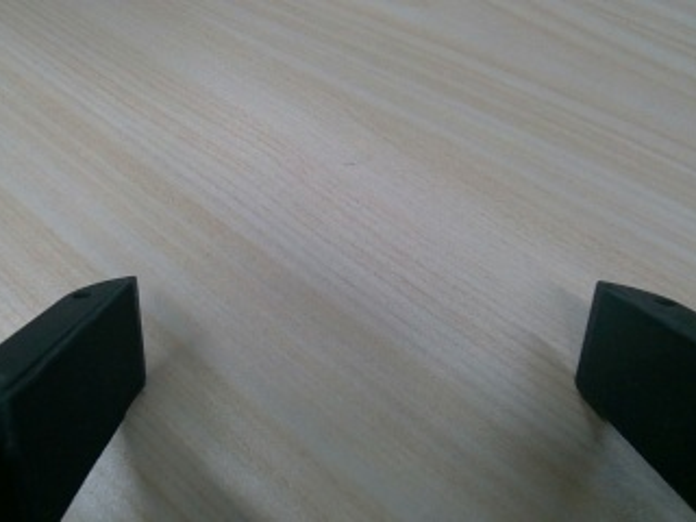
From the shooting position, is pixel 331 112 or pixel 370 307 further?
pixel 331 112

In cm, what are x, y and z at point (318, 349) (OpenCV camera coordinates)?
(-0.7, 1.9, 10.3)

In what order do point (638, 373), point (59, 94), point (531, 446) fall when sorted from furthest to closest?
point (59, 94) > point (531, 446) > point (638, 373)

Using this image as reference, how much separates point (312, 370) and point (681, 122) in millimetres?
127

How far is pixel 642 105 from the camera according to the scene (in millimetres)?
144

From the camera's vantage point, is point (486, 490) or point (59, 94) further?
point (59, 94)

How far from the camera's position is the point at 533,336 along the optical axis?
4.30 inches

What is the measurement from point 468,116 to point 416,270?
2.05 inches

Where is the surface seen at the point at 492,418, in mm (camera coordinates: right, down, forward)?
(30, 33, 100)

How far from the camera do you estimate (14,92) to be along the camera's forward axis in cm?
13.0

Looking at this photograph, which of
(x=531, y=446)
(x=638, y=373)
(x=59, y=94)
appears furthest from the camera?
(x=59, y=94)

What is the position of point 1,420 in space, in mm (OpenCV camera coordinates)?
(-39, 18, 50)

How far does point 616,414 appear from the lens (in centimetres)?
8.2

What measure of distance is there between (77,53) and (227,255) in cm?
8.7

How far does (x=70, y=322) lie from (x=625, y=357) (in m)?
0.09

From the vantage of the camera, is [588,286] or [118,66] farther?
[118,66]

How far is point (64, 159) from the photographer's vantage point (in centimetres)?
12.0

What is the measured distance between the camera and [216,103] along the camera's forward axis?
0.436 feet

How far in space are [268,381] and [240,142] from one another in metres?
0.07

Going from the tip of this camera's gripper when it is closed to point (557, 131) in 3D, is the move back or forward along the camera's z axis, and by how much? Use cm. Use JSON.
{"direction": "forward", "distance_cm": 2.4}

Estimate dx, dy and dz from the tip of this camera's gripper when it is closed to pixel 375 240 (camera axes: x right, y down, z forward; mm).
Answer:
(6, -11, 4)

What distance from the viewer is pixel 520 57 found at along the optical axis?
0.485 feet

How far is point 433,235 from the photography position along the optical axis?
0.12 meters

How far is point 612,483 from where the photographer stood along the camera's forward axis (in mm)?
96

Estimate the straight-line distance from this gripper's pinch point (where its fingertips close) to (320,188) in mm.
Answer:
28

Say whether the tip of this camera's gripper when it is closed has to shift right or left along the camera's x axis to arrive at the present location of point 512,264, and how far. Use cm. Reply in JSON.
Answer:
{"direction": "right", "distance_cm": 3.9}

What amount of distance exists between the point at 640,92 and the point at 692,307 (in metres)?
0.07
